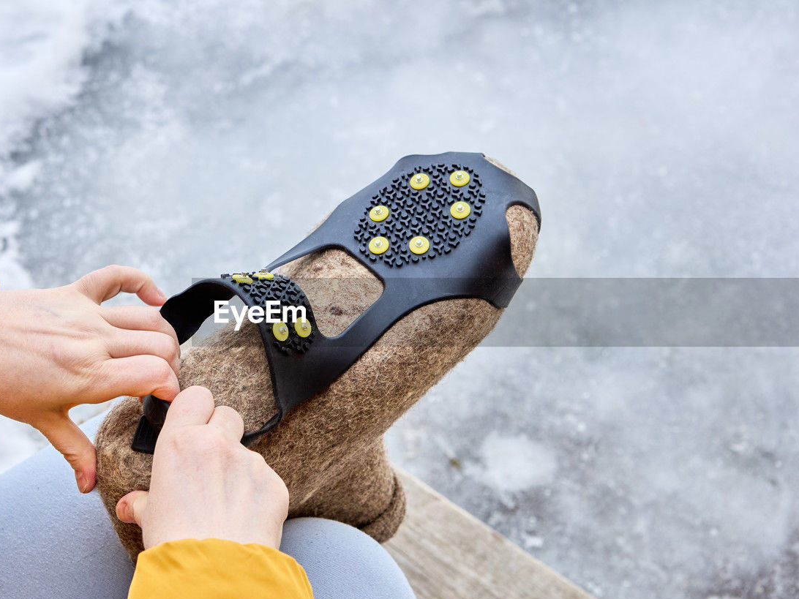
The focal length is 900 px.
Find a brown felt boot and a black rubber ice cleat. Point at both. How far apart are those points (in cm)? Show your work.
Brown felt boot: at (331, 416), depth ≈ 48.7 cm
Black rubber ice cleat: at (399, 247), depth ≈ 51.7 cm
Difference across the image ≈ 10.2 cm
Depth difference = 51.7 − 48.7 = 3.0 cm
Total distance = √(difference across the image² + depth difference²) = √(10.2² + 3.0²) = 10.6 cm
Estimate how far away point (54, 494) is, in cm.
54.2
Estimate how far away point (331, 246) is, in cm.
52.6
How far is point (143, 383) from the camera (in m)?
0.447
